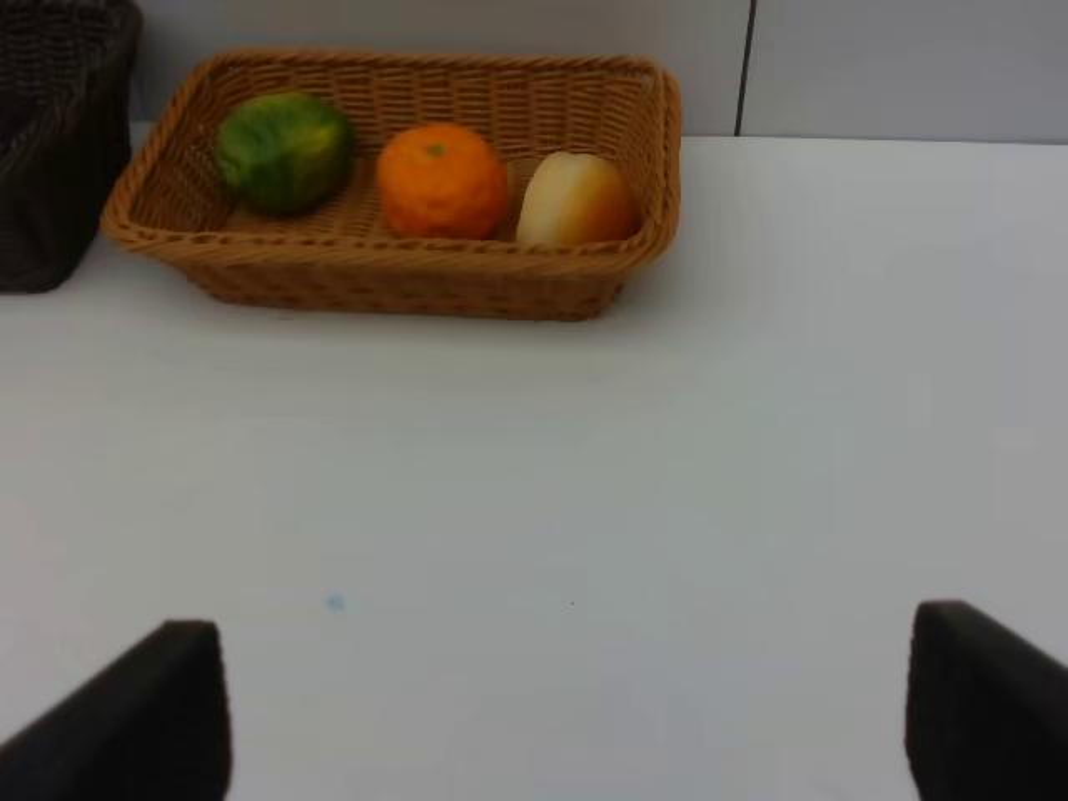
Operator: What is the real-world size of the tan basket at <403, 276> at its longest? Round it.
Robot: Around 30 centimetres.
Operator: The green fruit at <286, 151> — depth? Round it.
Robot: Around 56 centimetres.
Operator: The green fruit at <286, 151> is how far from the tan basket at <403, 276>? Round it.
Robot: Around 11 centimetres.
